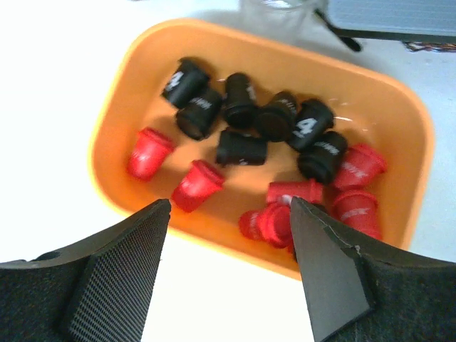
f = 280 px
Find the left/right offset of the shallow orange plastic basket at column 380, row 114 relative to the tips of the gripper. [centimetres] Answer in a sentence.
That's 13.4 centimetres to the right.
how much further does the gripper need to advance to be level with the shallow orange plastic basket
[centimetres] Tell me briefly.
Approximately 10.9 centimetres.
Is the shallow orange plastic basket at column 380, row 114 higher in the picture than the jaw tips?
Yes.
